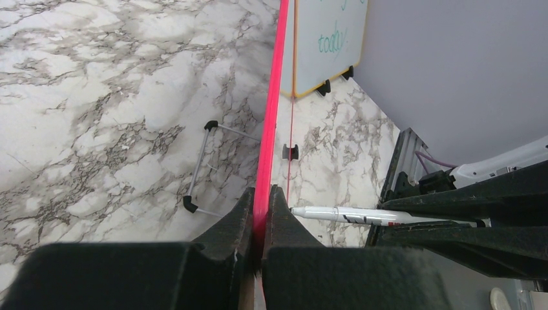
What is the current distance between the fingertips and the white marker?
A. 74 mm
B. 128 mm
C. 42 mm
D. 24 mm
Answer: A
